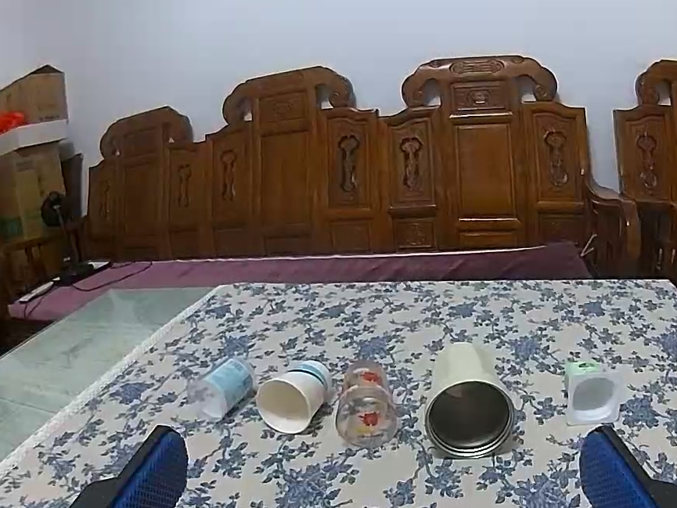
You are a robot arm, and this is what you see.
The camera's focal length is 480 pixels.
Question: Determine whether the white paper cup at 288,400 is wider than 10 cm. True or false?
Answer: False

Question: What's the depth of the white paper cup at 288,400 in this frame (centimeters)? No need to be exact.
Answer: I'd say 54 cm.

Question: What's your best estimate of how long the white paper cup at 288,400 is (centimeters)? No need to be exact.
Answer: It comes to about 10 cm.

